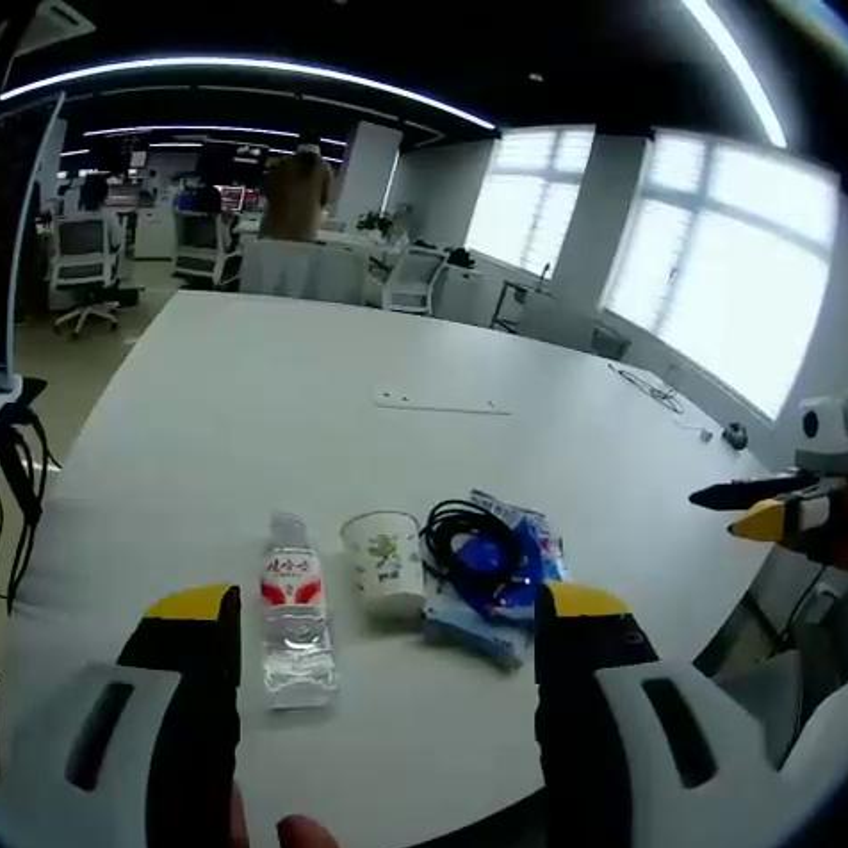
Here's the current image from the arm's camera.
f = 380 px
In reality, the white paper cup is 5 cm wide.
